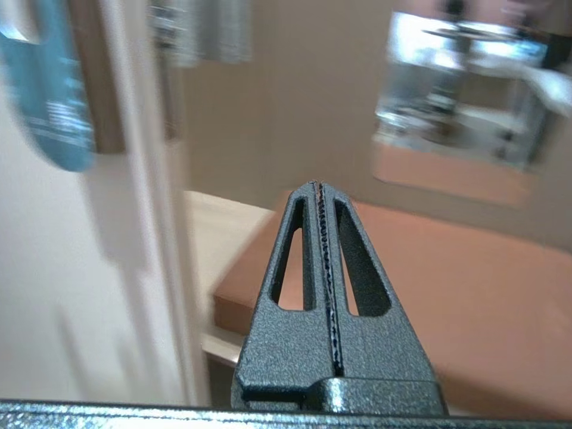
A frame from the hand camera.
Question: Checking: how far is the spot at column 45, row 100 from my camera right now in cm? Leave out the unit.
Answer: 33.3

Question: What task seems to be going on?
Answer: No clear task is visible; the gripper is just pointing into a room with a padded bench-like surface.

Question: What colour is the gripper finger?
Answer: The gripper finger is dark grey or black.

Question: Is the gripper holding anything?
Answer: No, the gripper doesn't appear to be holding anything.

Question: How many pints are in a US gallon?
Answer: Eight pints

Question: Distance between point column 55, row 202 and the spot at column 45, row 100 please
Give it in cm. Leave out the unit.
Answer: 19.3

